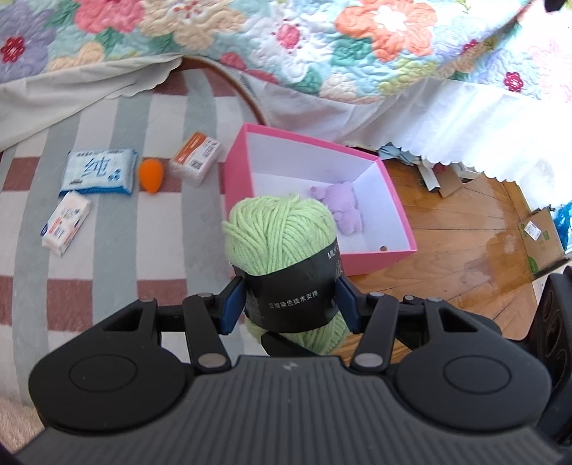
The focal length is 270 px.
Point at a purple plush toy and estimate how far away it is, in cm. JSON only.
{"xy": [341, 207], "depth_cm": 49.4}
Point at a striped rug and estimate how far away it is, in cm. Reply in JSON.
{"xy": [107, 286], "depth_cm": 28.0}
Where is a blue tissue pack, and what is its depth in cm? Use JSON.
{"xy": [98, 172], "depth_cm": 31.7}
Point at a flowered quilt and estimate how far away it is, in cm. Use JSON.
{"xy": [322, 47], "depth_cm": 35.8}
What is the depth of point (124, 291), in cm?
28.9
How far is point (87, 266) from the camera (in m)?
0.276
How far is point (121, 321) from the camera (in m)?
0.075
